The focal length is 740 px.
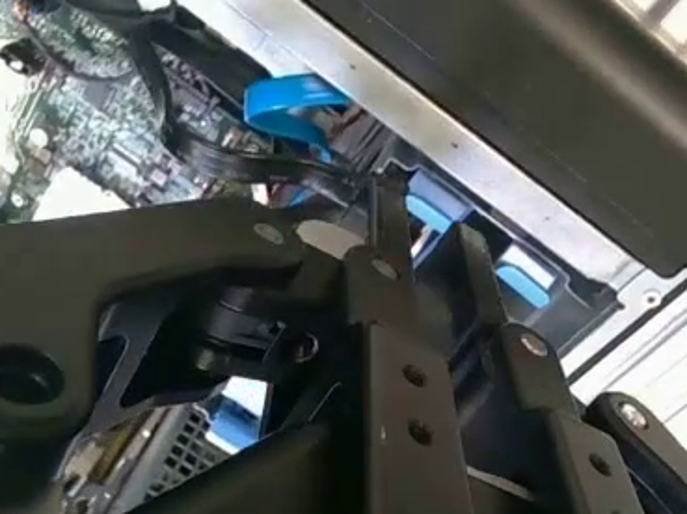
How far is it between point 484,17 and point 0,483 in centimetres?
12.7

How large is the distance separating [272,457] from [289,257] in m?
0.04

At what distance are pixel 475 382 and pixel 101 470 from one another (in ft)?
1.20

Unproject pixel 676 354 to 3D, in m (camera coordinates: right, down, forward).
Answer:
(0.172, 0.050, 0.368)

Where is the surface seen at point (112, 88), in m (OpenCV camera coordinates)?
(-0.105, -0.077, 0.344)

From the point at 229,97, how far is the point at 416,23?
189 millimetres

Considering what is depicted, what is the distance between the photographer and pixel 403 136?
169 mm

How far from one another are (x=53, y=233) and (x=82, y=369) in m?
0.02

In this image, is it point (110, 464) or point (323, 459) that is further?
point (110, 464)

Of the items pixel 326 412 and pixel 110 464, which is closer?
pixel 326 412

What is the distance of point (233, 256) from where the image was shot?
10.7 centimetres

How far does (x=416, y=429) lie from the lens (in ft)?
0.28

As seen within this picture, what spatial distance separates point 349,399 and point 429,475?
0.02 metres

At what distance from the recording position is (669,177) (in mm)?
162

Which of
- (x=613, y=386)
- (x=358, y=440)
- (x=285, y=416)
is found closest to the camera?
(x=358, y=440)

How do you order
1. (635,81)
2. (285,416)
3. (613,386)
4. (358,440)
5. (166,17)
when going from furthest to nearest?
(613,386) → (166,17) → (635,81) → (285,416) → (358,440)

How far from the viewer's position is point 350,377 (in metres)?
0.10

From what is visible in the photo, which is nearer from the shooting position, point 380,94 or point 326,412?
point 326,412

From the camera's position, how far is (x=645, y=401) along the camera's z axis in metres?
0.39

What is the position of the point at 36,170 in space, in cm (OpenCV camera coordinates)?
(-15.1, -4.3, 37.3)

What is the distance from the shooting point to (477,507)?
0.09 meters

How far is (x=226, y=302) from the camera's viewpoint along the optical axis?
0.356 ft

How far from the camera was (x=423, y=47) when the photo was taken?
15.9cm
